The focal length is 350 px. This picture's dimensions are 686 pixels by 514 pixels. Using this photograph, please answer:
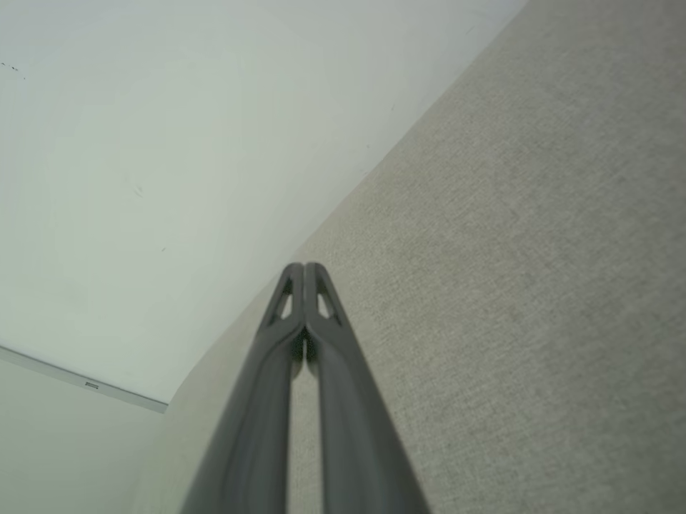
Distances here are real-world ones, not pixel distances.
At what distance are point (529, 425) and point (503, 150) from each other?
0.175 m

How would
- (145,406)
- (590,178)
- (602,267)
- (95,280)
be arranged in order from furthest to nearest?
(145,406)
(95,280)
(590,178)
(602,267)

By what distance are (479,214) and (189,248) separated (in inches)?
23.42

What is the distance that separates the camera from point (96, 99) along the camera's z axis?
1.652 ft

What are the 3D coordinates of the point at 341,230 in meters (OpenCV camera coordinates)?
(-0.002, -0.031, 0.398)

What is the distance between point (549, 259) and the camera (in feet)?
0.608

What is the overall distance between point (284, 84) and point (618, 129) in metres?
0.444

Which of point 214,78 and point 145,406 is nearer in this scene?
point 214,78

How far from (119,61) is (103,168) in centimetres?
18.7

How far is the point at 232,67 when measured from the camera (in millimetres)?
496

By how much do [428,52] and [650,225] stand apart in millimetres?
448

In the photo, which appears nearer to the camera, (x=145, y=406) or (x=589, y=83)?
(x=589, y=83)

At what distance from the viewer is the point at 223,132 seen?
550 mm

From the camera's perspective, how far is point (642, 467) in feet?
0.416

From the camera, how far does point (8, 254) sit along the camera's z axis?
658 mm

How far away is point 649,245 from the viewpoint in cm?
15.5

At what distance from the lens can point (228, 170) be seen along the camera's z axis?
1.932ft

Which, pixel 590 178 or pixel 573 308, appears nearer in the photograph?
pixel 573 308

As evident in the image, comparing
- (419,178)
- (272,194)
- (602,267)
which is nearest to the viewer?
(602,267)

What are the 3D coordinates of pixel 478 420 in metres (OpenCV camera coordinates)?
(0.064, 0.078, 0.174)

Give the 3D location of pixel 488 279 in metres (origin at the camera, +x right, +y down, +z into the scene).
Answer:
(0.081, 0.013, 0.207)

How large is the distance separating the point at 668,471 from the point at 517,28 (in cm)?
34.1

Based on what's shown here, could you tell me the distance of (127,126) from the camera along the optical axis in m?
0.532
